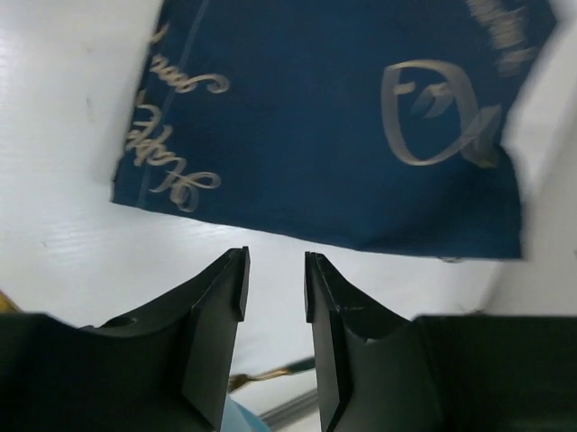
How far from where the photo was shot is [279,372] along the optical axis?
43.3cm

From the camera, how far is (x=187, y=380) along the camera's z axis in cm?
7.6

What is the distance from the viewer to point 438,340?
0.032 m

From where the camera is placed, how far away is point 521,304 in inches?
30.00

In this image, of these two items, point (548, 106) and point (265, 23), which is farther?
point (548, 106)

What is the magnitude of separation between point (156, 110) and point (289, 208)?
0.144m

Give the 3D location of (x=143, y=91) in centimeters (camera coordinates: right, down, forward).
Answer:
(-8.9, -7.9, 21.7)

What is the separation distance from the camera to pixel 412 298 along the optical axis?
1.794ft

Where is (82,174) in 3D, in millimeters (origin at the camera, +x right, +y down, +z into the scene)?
(-129, -28, 220)

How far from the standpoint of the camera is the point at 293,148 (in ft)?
0.974

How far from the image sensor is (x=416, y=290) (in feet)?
1.778

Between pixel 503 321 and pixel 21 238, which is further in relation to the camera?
pixel 21 238

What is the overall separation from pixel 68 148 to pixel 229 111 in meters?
0.105

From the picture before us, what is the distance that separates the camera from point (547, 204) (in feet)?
2.282

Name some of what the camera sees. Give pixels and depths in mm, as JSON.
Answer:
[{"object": "mat", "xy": [343, 117], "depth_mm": 312}]

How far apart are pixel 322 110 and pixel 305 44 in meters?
0.054

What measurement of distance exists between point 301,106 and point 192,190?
0.109m

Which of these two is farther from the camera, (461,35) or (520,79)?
(520,79)
